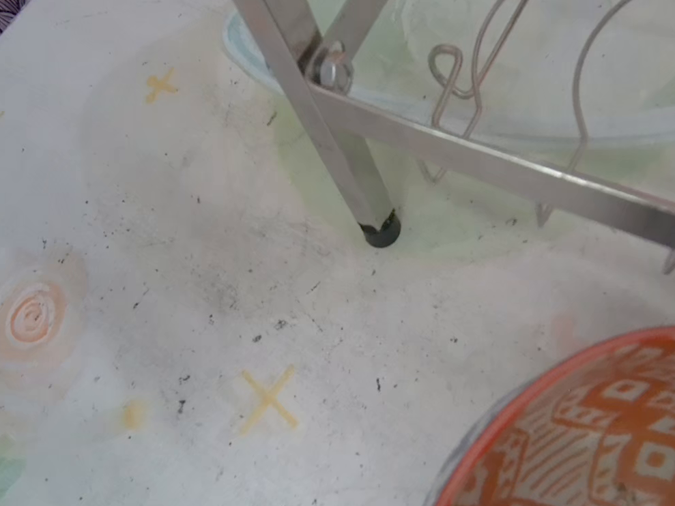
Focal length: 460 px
the point at [503, 243] camera range: 0.178 m
the point at [135, 239] camera range: 0.249 m
the point at [264, 28] camera range: 0.121 m
